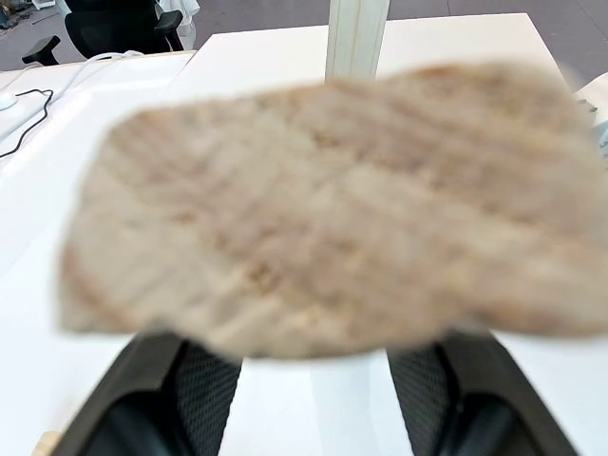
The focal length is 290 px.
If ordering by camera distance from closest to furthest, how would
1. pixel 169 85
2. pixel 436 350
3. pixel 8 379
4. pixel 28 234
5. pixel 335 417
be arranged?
1. pixel 436 350
2. pixel 335 417
3. pixel 8 379
4. pixel 28 234
5. pixel 169 85

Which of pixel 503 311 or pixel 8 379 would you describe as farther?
pixel 8 379

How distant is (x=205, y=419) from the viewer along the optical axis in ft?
0.217

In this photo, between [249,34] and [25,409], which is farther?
[249,34]

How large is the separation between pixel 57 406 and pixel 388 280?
33.2 cm

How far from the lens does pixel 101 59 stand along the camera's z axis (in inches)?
28.39

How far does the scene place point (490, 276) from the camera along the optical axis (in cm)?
6.4

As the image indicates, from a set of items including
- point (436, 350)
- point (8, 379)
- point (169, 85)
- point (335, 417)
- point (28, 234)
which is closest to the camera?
point (436, 350)

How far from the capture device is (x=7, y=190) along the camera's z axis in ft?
1.466

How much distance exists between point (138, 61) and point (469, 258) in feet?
2.874

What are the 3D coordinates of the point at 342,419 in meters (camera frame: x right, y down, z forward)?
(0.024, 0.126, 0.213)

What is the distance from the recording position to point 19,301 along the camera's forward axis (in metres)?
0.322

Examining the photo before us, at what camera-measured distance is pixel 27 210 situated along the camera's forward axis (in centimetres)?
41.0

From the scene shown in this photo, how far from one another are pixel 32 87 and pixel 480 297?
1.006 m

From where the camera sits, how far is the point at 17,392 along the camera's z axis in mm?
262

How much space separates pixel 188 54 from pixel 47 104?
31.7 centimetres

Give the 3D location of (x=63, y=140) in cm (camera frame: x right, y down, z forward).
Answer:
(-43.8, -19.3, 51.0)

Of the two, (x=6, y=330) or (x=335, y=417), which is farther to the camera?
(x=6, y=330)

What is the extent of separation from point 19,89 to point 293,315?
1.013 m

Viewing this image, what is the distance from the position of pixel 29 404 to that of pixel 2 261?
0.213 meters

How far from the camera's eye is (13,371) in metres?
0.275

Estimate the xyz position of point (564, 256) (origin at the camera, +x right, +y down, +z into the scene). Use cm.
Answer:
(5.8, 0.2, 6.5)

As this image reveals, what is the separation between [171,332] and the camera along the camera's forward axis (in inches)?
2.43
